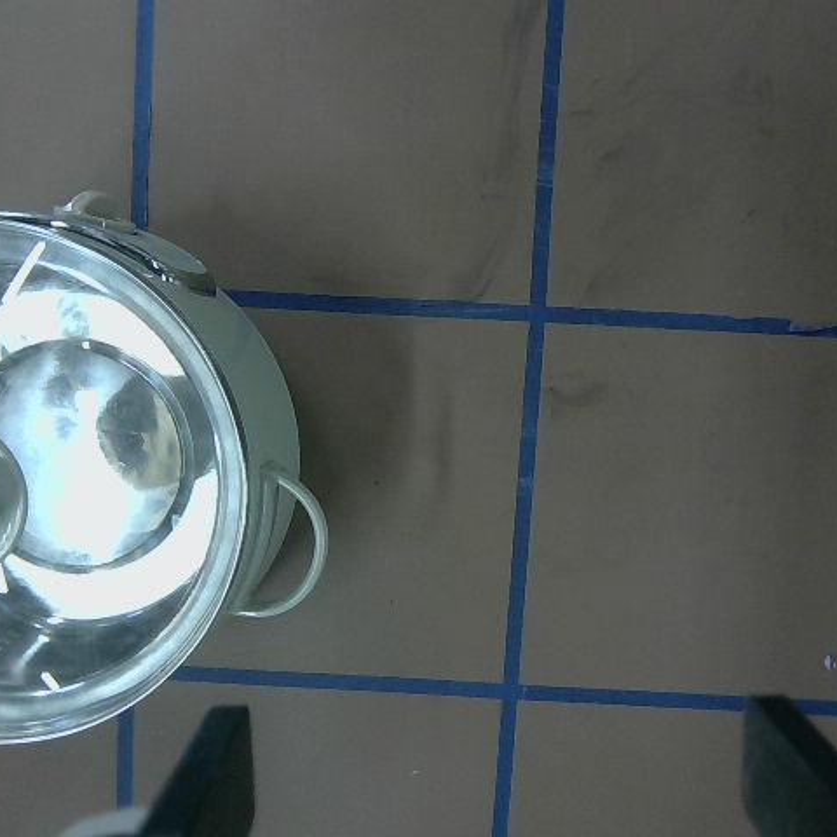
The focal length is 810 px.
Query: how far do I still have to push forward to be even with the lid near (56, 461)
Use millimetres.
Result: about 255 millimetres
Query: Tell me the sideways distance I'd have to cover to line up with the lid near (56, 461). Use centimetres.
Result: left 20.4 centimetres
